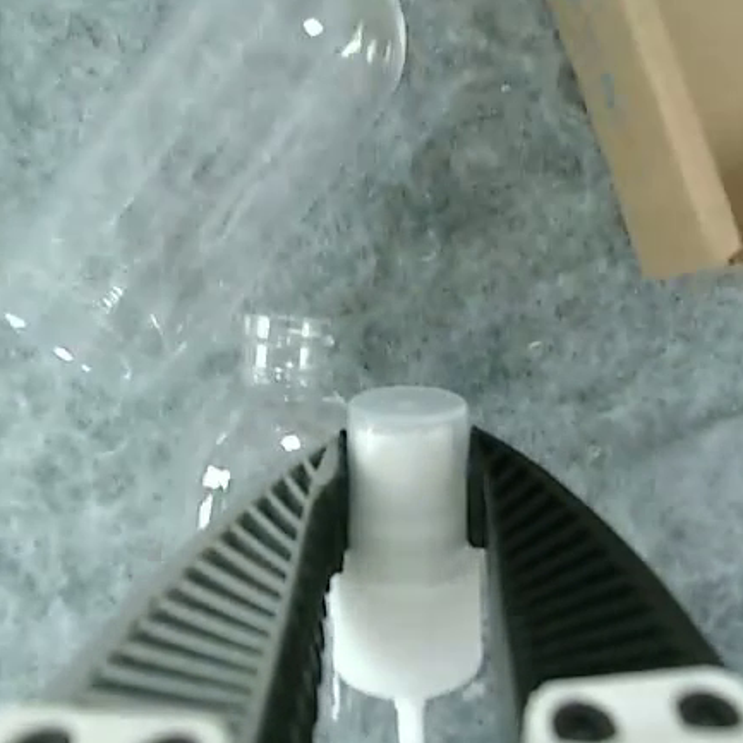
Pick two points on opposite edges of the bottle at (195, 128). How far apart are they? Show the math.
True size ≈ 4.8 cm
Endpoints: (133, 75), (300, 220)
Size in pixels = √((300 − 133)² + (220 − 75)²) = 221 px
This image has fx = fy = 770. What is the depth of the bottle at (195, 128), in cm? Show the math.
Distance from the camera = focal length × true size / size in pixels = 770 × 4.8 / 221 = 16.7 cm
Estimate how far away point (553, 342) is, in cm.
16.9
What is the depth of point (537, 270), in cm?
16.8
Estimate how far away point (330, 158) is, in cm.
16.9
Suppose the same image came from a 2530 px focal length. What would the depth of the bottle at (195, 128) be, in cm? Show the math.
Distance from the camera = focal length × true size / size in pixels = 2530 × 4.8 / 221 = 55.0 cm
